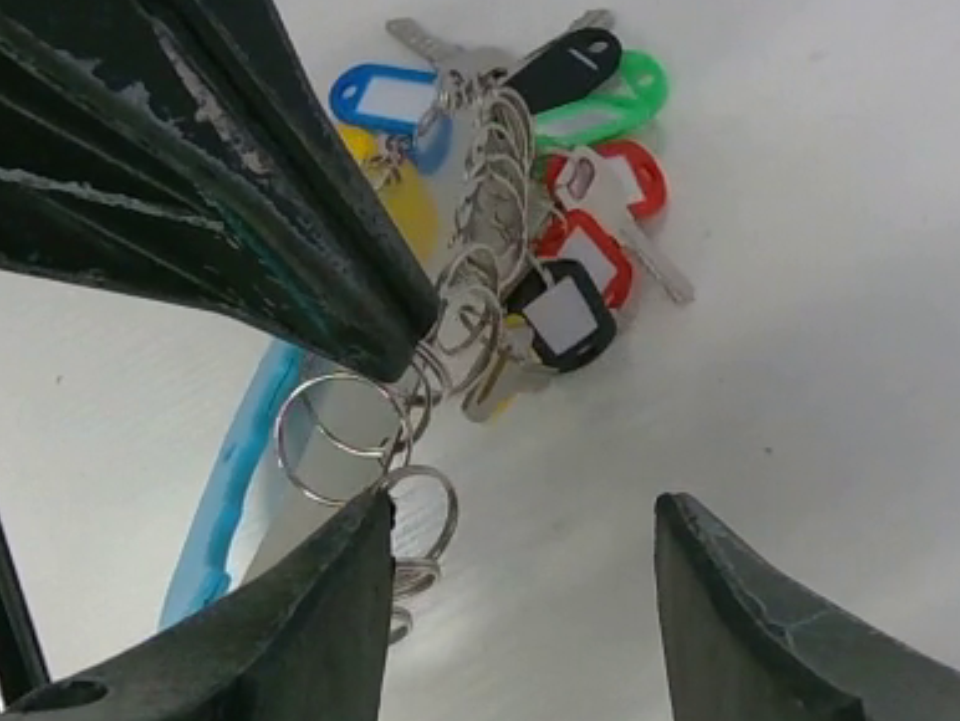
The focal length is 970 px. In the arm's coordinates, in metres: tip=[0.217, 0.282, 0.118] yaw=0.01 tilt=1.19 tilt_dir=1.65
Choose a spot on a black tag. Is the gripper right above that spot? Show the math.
Black tag: at (578, 60)
Spot straight below the gripper: (606, 583)
Offset right in the picture ≈ -0.003 m
Offset up in the picture ≈ 0.144 m
Picture right, in the arm's axes = (cos(yaw), sin(yaw)) = (cos(0.01), sin(0.01)) = (1.000, 0.010)
Picture up, in the arm's axes = (-sin(yaw), cos(yaw)) = (-0.010, 1.000)
Move = offset right × picture right + offset up × picture up = -0.003 × (1.000, 0.010) + 0.144 × (-0.010, 1.000) = (-0.004, 0.144) m
Target = tip + move = (0.217, 0.282) + (-0.004, 0.144) = (0.213, 0.426) m
Distance to move = √((-0.004)² + 0.144²) = 0.144 m
Lined up (within 0.02 m)? 0.144 ≥ 0.02, so no
